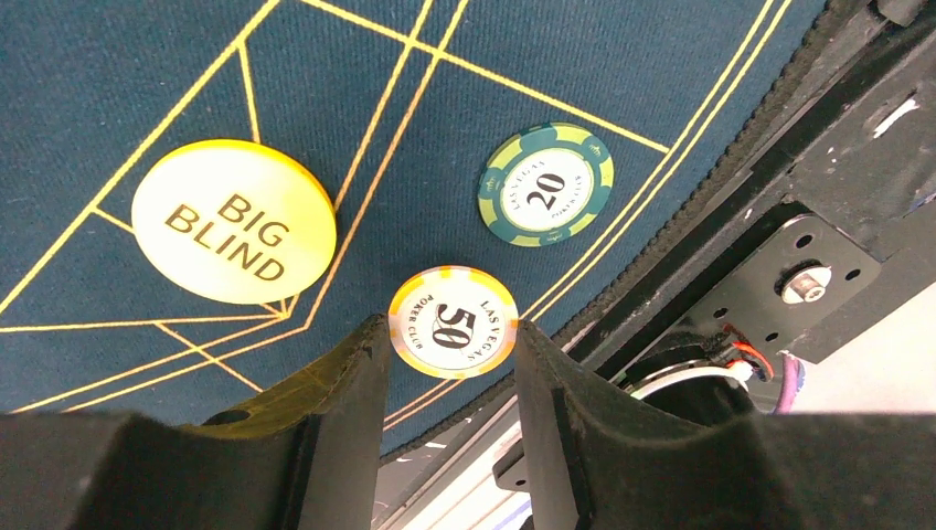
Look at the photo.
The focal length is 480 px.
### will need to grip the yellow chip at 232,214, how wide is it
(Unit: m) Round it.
0.05 m wide.

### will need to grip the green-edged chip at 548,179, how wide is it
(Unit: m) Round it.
0.04 m wide.

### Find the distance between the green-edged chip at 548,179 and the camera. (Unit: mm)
Close to 136 mm.

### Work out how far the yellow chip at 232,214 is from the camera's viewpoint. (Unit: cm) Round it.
12 cm.

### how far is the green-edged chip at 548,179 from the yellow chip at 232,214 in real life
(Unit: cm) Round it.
roughly 9 cm

